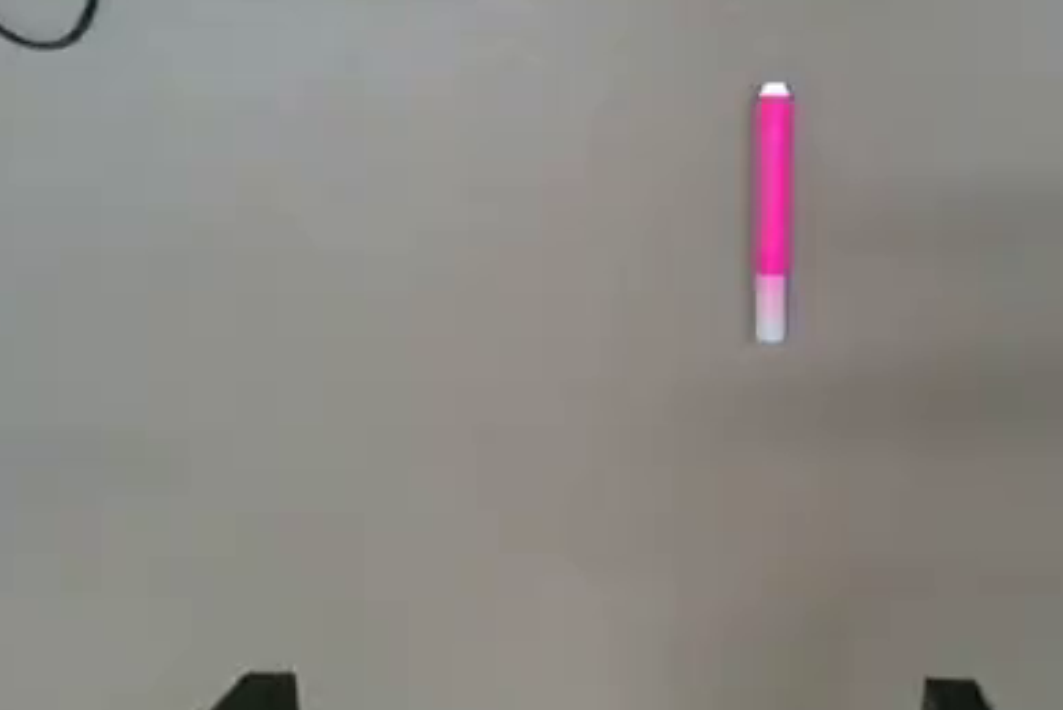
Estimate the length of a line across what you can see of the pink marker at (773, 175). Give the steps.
Actual span ≈ 13.3 cm
Opposite edges: (771, 344), (775, 83)
Span in the image = √((775 − 771)² + (344 − 83)²) = 261 px
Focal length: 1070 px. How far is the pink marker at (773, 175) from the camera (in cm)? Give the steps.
Depth = focal length × actual span ÷ span in the image = 1070 × 13.3 ÷ 261 = 54.5 cm
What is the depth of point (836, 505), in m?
0.595
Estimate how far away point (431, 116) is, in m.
0.547
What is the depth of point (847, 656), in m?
0.617
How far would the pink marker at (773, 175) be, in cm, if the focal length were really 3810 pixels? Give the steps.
Depth = focal length × actual span ÷ span in the image = 3810 × 13.3 ÷ 261 = 194.1 cm
